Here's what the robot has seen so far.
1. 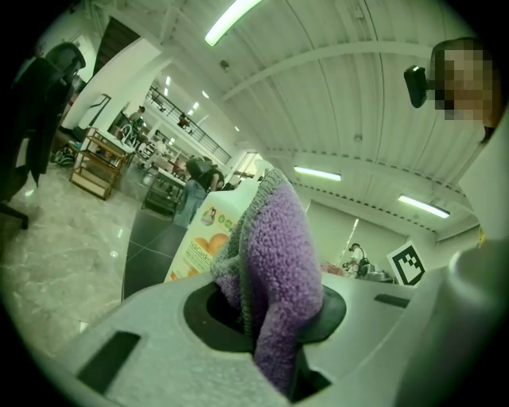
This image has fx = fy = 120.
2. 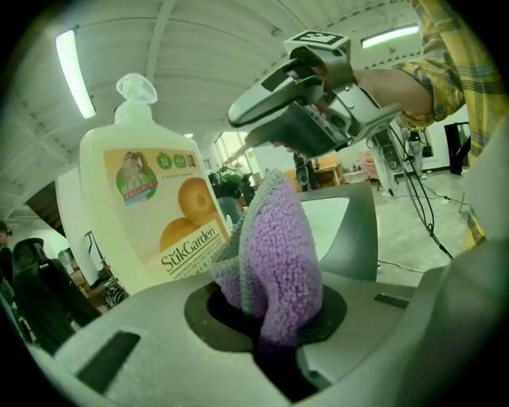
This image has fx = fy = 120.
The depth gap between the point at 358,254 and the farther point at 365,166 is 2.27 meters.
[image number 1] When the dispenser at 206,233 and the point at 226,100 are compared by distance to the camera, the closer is the dispenser at 206,233.
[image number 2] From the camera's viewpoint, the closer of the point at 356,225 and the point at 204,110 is the point at 356,225.
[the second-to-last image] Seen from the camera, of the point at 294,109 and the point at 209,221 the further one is the point at 294,109.
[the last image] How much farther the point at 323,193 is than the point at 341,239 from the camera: 0.39 meters.
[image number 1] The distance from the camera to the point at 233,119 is 2.61 meters.
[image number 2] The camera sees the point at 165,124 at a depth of 2.05 meters.
